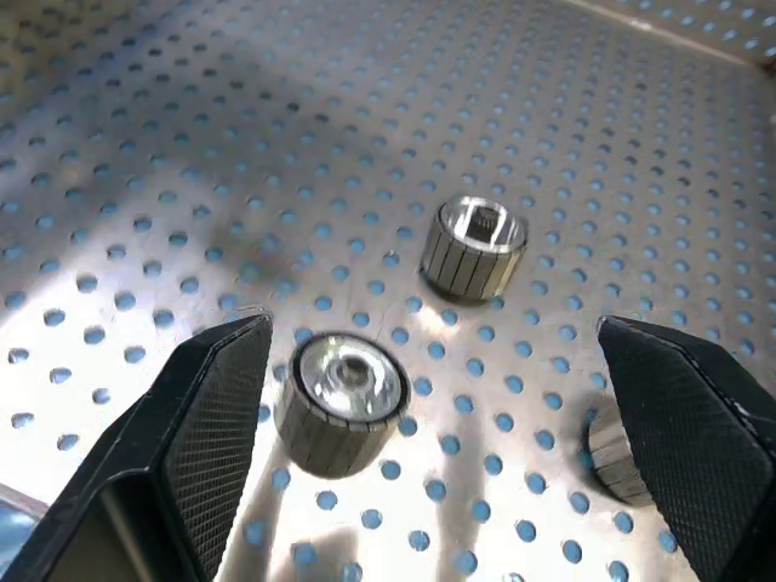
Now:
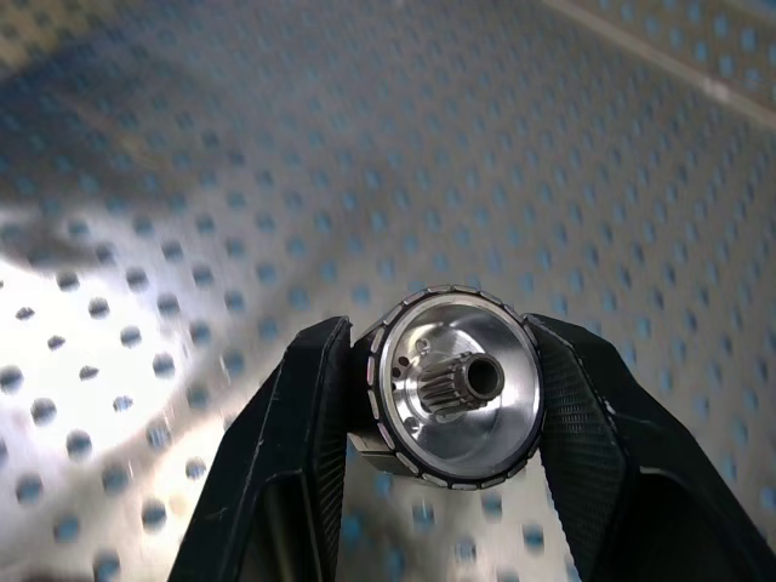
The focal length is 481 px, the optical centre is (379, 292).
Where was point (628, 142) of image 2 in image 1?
[596, 69]
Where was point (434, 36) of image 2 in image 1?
[423, 10]
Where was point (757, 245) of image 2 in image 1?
[708, 127]
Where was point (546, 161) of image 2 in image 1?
[544, 91]
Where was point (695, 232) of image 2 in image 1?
[664, 124]
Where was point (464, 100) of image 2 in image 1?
[467, 54]
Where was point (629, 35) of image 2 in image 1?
out of view
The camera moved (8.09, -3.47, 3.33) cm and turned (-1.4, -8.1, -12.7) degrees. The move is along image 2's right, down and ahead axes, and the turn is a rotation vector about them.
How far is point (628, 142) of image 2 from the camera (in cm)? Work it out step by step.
Match in image 1: (596, 69)
Lens distortion: small
Without the rotation = (596, 69) rotated by (1.4, 8.1, 12.7) degrees = (738, 101)
Disparity in x = 738 − 628 = 110 px
Pixels from centre = 738 − 379 = 359 px
Depth = (focal length × move right − pixels from centre × move ahead) / disparity = (481 × 8.09 − 359 × 3.33) / 110 = (3891.29 − 1195.47) / 110 = 2695.82 / 110 = 24.5 cm
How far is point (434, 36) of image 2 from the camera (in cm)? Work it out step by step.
Match in image 1: (423, 10)
Lens distortion: small
Without the rotation = (423, 10) rotated by (1.4, 8.1, 12.7) degrees = (560, 10)
Disparity in x = 560 − 434 = 126 px
Pixels from centre = 560 − 379 = 181 px
Depth = (focal length × move right − pixels from centre × move ahead) / disparity = (481 × 8.09 − 181 × 3.33) / 126 = (3891.29 − 602.73) / 126 = 3288.56 / 126 = 26.1 cm
